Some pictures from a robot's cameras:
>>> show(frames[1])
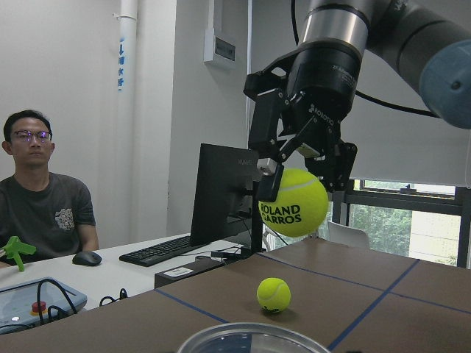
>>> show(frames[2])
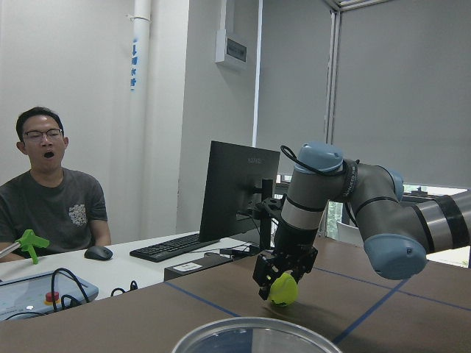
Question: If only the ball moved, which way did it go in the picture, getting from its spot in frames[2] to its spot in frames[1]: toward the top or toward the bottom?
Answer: toward the top

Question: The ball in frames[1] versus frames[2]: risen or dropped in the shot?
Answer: risen

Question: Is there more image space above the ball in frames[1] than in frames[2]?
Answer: no

